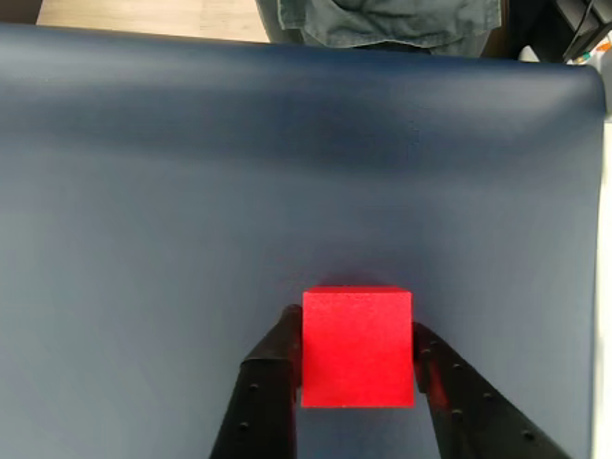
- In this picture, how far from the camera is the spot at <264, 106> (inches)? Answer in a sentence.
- The distance between the lens and the spot at <264, 106> is 6.3 in.
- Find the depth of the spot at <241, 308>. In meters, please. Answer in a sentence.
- The depth of the spot at <241, 308> is 0.158 m.
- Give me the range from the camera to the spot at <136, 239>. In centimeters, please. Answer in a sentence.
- The distance between the lens and the spot at <136, 239> is 16.5 cm.
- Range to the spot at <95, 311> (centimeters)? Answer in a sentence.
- The camera is separated from the spot at <95, 311> by 16.6 cm.
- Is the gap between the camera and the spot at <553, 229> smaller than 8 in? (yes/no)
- Yes
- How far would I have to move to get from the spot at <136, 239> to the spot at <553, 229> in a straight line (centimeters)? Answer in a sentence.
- Taking depth into account, the spot at <136, 239> and the spot at <553, 229> are 19.1 cm apart.
